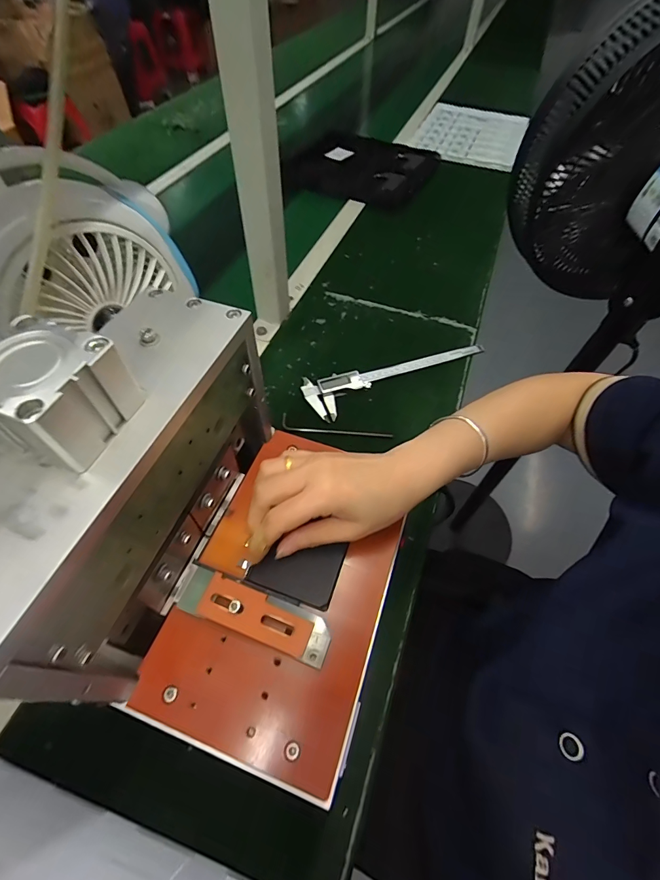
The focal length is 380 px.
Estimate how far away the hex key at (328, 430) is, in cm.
50.2
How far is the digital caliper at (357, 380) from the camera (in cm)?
55.9
